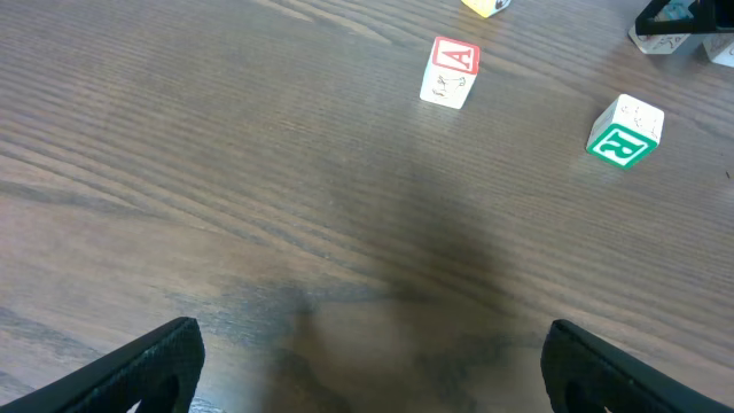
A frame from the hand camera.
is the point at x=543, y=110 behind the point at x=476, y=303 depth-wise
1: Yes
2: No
1
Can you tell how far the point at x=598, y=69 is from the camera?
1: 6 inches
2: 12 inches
2
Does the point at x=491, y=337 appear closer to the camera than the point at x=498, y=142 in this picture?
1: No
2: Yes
2
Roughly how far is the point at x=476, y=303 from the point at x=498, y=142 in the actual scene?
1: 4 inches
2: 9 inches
1
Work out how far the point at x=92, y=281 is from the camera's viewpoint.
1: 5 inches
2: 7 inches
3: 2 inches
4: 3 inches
2
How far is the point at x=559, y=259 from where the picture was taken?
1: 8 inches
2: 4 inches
1
